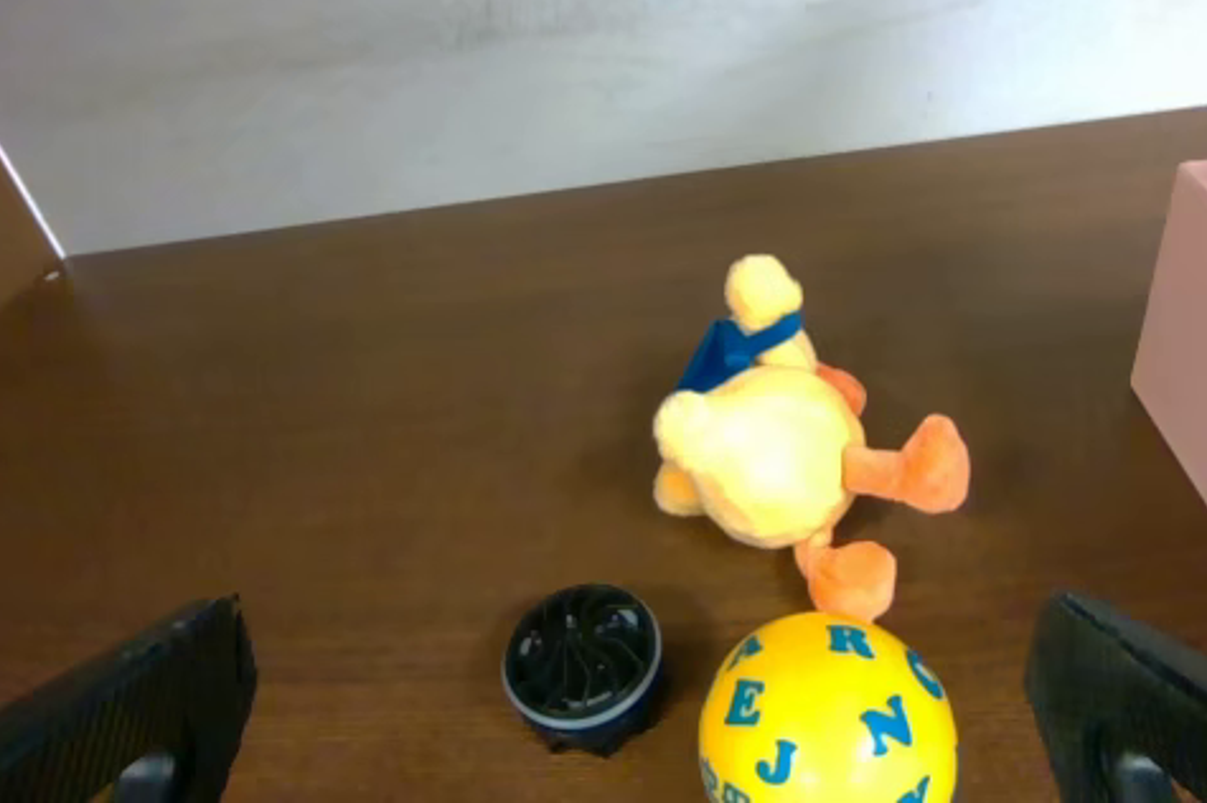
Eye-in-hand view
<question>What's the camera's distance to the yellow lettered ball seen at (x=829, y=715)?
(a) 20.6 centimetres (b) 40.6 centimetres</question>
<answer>a</answer>
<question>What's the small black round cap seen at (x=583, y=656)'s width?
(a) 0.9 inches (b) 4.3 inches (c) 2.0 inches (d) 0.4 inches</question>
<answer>c</answer>
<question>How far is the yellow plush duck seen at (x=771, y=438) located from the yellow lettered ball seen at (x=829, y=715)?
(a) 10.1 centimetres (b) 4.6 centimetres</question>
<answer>a</answer>
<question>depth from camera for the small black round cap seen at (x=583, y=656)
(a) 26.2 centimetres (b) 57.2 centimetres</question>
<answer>a</answer>
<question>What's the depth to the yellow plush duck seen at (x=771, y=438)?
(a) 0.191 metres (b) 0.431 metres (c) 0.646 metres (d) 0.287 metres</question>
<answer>d</answer>
